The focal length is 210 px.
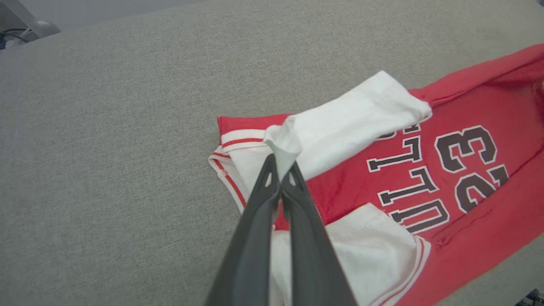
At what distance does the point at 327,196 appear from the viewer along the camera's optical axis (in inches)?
7.46

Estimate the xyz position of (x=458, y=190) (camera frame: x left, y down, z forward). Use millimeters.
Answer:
(-190, 45, 204)

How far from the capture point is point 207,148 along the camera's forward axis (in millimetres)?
201

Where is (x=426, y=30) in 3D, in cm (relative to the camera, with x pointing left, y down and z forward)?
(-22.4, -16.7, 29.1)

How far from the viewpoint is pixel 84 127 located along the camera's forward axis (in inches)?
7.97

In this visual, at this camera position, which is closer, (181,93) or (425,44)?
(181,93)

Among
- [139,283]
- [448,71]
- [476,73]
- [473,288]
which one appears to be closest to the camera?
[139,283]

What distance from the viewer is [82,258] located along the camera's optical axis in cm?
16.2

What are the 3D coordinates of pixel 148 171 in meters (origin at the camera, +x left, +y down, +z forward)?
(0.114, 0.023, 0.189)

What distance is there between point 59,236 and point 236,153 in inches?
6.60

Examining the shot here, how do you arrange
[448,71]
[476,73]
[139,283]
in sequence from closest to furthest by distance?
[139,283] → [476,73] → [448,71]

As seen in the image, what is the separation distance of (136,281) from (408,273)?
8.64 inches

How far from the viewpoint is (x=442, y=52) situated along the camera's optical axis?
27.3 centimetres

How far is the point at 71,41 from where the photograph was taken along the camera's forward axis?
257 mm

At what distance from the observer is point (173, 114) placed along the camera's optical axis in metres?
0.212

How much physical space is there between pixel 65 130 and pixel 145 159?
94 mm

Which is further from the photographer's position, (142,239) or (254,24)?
(254,24)

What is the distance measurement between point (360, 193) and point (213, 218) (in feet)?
0.442

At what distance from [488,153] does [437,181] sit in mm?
83

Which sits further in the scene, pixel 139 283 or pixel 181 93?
pixel 181 93

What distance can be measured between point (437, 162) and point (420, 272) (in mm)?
109

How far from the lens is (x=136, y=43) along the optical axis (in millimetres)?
251

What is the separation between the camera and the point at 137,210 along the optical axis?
17.7 centimetres
